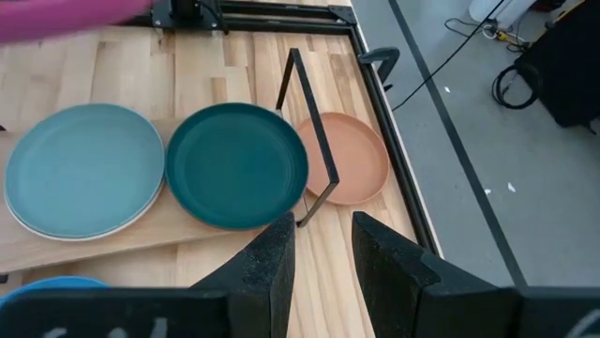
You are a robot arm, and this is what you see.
[request] How much distance separates the camera from the point at 533,144? Roughly is fine. Reply in plain English.
[reply] It's 193 cm away.
[request] How much distance separates the camera from the point at 48,112? Roughly is fine. Reply in plain English.
[reply] It's 49 cm away.
[request] How much distance separates the camera from the point at 515,53? Roughly is fine. Reply in plain English.
[reply] It's 239 cm away.
[request] How much distance separates the camera from the point at 238,264? Roughly is fine. Reply in plain English.
[reply] It's 7 cm away.
[request] How much distance separates the camera from the point at 313,37? Roughly is fine. Reply in plain English.
[reply] It's 71 cm away.
[request] How much distance separates the camera from the point at 110,73? Roughly is fine. Reply in plain English.
[reply] It's 55 cm away.
[request] is the camera less than 100 cm away from the point at 187,147
(Y/N)
[reply] Y
[request] Based on this photo, what's the distance between the point at 110,73 and the point at 533,144? Roughly is fine. Reply in plain English.
[reply] Approximately 231 cm.
